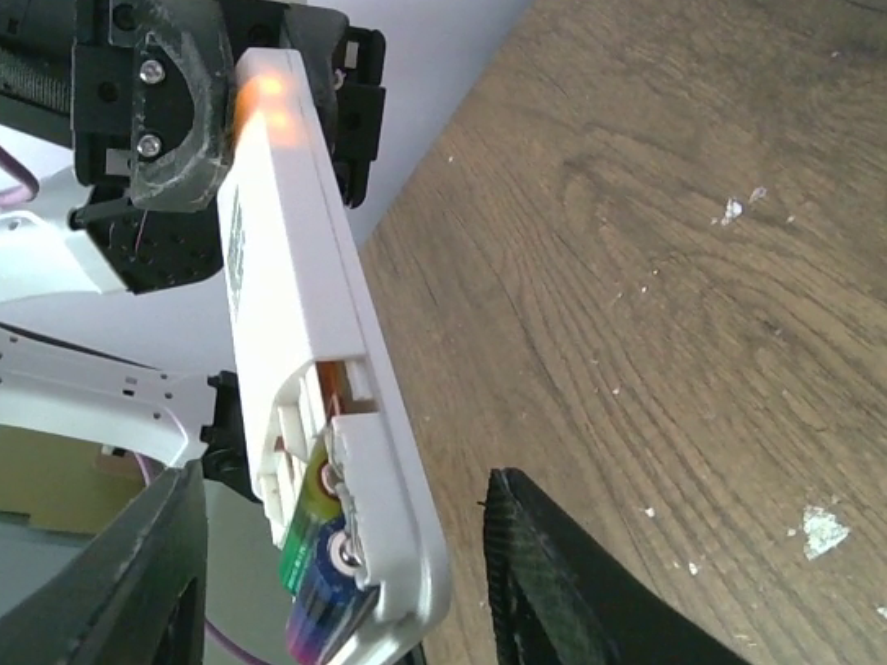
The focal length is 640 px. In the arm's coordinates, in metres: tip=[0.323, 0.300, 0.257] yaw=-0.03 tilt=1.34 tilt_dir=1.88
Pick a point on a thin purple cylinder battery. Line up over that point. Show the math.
Thin purple cylinder battery: pixel (329, 606)
Spot straight below the gripper: (371, 506)
Offset right in the image: about -0.001 m
Offset up in the image: about -0.015 m
Image right, in the arm's axes = (cos(yaw), sin(yaw)) = (cos(-0.03), sin(-0.03)) = (1.000, -0.030)
Image up, in the arm's axes = (-sin(yaw), cos(yaw)) = (0.030, 1.000)
Move = offset right * image right + offset up * image up = -0.001 * (1.000, -0.030) + (-0.015) * (0.030, 1.000) = (-0.001, -0.015) m
Target = tip + move = (0.323, 0.300) + (-0.001, -0.015) = (0.322, 0.285) m
Distance to move = sqrt((-0.001)^2 + (-0.015)^2) = 0.015 m
Lined up before the move (within 0.02 m)? 0.015 < 0.02, so yes
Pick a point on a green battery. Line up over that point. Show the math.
Green battery: pixel (319, 505)
Spot straight below the gripper: (371, 506)
Offset right in the image: about 0.001 m
Offset up in the image: about -0.003 m
Image right, in the arm's axes = (cos(yaw), sin(yaw)) = (cos(-0.03), sin(-0.03)) = (1.000, -0.030)
Image up, in the arm's axes = (-sin(yaw), cos(yaw)) = (0.030, 1.000)
Move = offset right * image right + offset up * image up = 0.001 * (1.000, -0.030) + (-0.003) * (0.030, 1.000) = (0.001, -0.003) m
Target = tip + move = (0.323, 0.300) + (0.001, -0.003) = (0.324, 0.297) m
Distance to move = sqrt(0.001^2 + (-0.003)^2) = 0.003 m
Lined up before the move (within 0.02 m)? 0.003 < 0.02, so yes
